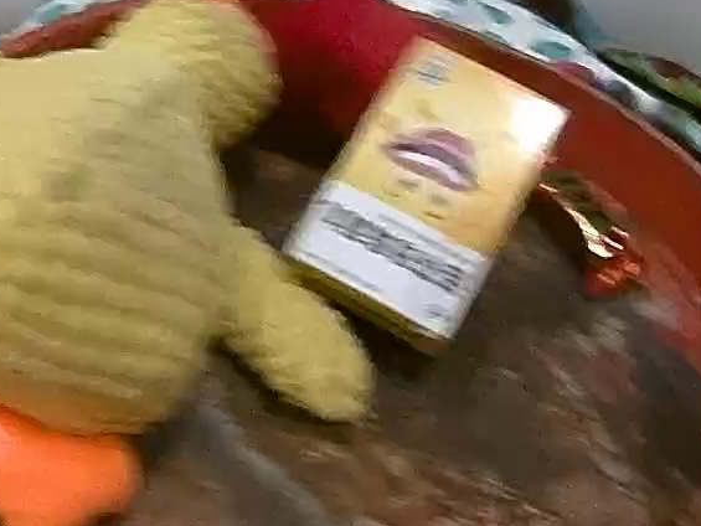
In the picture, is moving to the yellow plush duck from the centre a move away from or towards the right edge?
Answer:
away from
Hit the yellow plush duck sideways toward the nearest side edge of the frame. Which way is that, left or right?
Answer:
left
